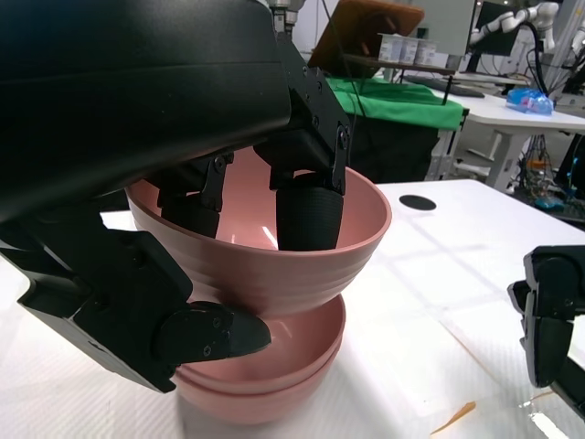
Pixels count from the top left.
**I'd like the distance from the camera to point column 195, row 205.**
14.2 cm

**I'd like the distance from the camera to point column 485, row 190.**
67.7 cm

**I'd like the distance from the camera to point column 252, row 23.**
8.0 cm

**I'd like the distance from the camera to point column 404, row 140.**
97.3 cm

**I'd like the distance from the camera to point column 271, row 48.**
8.4 cm

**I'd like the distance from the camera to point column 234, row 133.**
7.5 cm

